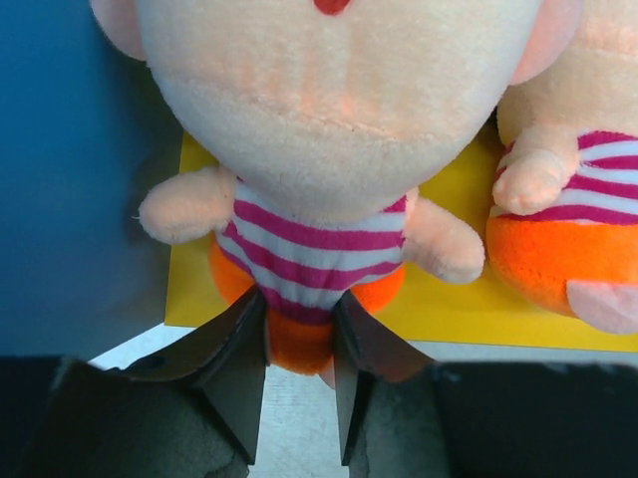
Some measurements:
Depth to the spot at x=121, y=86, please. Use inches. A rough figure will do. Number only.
5
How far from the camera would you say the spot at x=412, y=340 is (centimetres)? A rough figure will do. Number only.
21
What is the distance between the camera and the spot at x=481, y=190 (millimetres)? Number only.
213
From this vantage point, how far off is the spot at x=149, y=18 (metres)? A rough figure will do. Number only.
0.08
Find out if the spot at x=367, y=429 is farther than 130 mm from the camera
No.
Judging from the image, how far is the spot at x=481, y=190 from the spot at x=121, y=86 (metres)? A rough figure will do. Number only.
0.18
